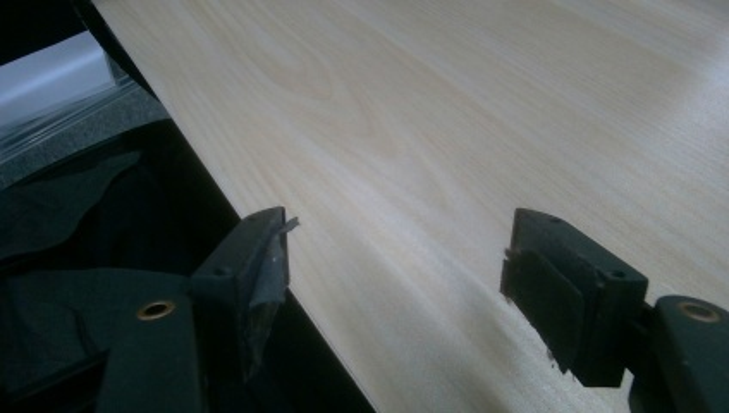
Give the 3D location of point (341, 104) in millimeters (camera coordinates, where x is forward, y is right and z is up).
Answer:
(171, -10, 47)

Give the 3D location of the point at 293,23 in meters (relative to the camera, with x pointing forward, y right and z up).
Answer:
(0.204, -0.039, 0.100)

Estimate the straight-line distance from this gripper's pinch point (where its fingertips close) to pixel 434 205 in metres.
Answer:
0.03

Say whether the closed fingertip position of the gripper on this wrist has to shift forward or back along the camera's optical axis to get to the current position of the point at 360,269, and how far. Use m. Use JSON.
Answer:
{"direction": "forward", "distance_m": 0.018}

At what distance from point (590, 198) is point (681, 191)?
0.106 feet

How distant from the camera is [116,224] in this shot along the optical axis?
24.9 cm

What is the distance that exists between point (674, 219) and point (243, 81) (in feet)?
0.62

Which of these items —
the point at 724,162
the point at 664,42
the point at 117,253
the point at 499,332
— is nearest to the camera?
the point at 499,332

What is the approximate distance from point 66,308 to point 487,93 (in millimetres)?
246

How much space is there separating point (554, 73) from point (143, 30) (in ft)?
0.73

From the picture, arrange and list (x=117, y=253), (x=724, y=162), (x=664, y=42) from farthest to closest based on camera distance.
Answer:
(x=117, y=253) > (x=664, y=42) > (x=724, y=162)

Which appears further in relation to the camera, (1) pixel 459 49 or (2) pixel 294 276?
(1) pixel 459 49

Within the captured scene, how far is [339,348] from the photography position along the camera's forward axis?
119 mm

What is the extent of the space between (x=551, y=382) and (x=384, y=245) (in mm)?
66

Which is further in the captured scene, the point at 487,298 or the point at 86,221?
the point at 86,221

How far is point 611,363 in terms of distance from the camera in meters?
0.07

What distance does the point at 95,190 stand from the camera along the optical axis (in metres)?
0.26

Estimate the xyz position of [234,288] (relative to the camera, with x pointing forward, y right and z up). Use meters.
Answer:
(0.064, -0.022, -0.014)

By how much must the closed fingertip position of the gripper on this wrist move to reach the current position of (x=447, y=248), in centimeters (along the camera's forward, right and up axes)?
(1.9, 2.1, -0.8)

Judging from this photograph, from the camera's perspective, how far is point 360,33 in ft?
0.64

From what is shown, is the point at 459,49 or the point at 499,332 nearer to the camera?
the point at 499,332

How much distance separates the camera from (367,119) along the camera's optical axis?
0.17m

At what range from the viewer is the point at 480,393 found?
10.8 centimetres

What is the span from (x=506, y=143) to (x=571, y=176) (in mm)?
27

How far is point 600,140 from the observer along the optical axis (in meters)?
0.15

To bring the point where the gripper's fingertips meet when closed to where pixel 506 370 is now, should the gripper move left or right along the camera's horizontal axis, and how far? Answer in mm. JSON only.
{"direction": "right", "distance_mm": 34}

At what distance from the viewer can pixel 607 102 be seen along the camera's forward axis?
157 millimetres
